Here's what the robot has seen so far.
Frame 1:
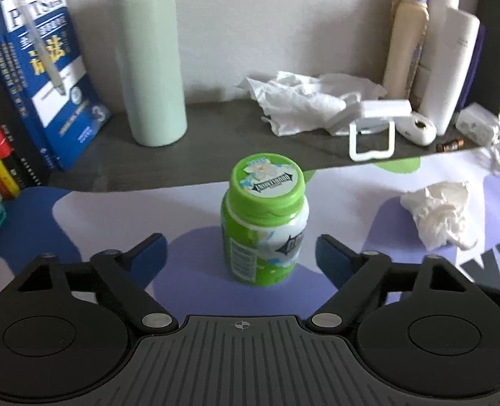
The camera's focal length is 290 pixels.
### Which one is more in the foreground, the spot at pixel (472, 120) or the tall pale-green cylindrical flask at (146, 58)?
tall pale-green cylindrical flask at (146, 58)

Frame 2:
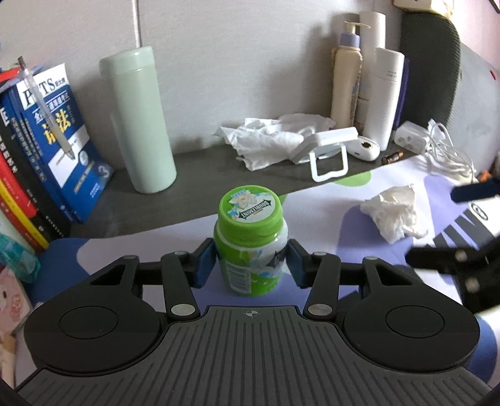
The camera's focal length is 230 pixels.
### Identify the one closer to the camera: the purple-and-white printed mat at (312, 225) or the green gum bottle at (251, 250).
green gum bottle

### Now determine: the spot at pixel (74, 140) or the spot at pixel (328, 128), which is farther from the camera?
spot at pixel (328, 128)

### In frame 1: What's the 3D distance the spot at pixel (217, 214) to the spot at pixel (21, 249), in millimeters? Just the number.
168

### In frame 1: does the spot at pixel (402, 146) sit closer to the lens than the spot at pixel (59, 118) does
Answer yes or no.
No

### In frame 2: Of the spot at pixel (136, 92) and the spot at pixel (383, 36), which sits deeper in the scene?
spot at pixel (383, 36)

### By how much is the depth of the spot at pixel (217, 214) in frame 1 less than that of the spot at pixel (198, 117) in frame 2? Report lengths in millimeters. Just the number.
100

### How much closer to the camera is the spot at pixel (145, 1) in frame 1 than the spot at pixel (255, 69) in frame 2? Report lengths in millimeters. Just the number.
131

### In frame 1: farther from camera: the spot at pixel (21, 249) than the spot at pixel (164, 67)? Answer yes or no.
No

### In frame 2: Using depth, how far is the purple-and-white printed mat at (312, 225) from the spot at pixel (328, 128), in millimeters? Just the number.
194

